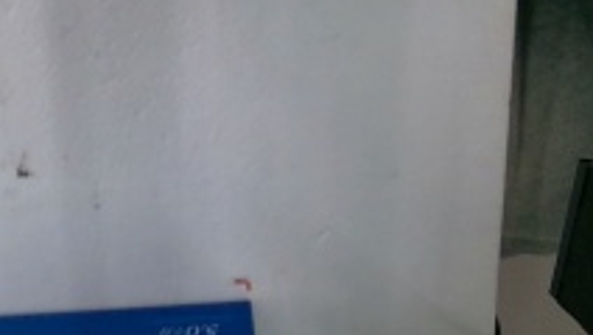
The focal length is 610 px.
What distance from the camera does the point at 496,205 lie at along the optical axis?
1.151ft

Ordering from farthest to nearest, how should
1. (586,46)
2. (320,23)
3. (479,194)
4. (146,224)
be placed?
(586,46) → (479,194) → (146,224) → (320,23)

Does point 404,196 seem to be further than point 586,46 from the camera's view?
No

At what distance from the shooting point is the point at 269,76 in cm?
31.0

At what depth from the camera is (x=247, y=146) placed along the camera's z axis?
1.050ft

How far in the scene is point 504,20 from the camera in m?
0.318

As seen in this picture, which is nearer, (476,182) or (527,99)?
(476,182)

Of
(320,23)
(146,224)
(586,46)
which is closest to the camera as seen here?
(320,23)

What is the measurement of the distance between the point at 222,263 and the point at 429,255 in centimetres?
11.7

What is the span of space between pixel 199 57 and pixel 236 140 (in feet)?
0.156

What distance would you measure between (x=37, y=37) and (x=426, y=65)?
0.196 m

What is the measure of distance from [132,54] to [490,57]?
18.1 cm

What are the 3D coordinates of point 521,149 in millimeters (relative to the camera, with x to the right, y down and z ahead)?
(145, -12, 419)

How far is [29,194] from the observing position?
0.311 m

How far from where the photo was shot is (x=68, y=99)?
298 mm

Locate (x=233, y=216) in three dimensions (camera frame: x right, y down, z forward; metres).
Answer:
(-0.035, 0.027, 0.331)

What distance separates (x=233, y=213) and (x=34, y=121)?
0.380 ft

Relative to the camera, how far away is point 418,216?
34.6 centimetres

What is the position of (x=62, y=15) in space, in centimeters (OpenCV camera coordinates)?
(-11.5, -7.5, 28.5)

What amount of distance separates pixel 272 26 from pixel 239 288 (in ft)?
0.484

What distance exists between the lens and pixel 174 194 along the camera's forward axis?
323 millimetres

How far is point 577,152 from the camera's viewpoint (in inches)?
16.39

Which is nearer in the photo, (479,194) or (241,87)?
(241,87)
